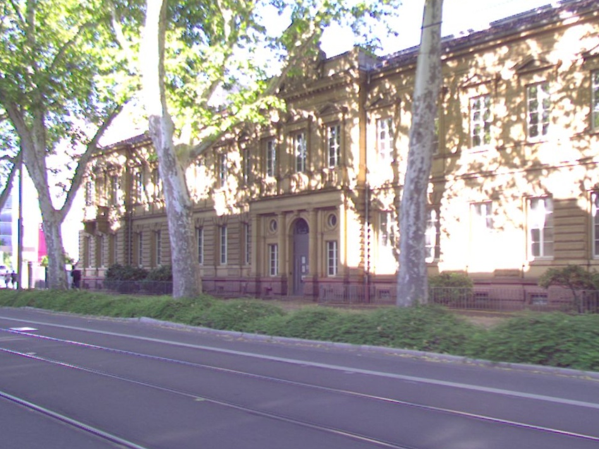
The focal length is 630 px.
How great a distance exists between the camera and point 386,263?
92.3ft

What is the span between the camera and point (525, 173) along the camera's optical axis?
2280 centimetres

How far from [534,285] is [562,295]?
123 centimetres

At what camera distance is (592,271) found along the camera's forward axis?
20788 mm

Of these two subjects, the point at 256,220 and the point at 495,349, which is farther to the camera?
the point at 256,220

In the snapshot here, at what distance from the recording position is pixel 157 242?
144 feet

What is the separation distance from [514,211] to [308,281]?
10.8 meters

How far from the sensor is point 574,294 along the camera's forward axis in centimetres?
2097

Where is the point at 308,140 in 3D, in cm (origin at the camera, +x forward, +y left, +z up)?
(3110, -48, 397)

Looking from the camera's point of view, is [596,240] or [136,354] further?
[596,240]

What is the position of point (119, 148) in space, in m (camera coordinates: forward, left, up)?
(45.67, 12.42, 5.14)

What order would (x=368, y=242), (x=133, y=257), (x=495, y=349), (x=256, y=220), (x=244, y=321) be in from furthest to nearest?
(x=133, y=257) → (x=256, y=220) → (x=368, y=242) → (x=244, y=321) → (x=495, y=349)

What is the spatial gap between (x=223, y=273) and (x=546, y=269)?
66.2 feet

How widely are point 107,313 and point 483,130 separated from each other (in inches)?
610

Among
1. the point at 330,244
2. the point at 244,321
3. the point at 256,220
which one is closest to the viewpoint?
the point at 244,321

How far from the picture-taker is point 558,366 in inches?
380

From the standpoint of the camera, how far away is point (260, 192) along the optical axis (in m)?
33.7

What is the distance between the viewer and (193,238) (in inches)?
788

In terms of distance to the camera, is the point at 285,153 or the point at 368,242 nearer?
the point at 368,242

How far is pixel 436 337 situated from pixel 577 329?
2.70 metres

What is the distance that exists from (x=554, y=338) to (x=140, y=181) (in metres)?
38.9

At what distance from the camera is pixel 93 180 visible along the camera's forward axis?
4905cm

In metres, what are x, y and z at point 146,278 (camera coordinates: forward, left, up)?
(36.90, 8.63, -3.02)
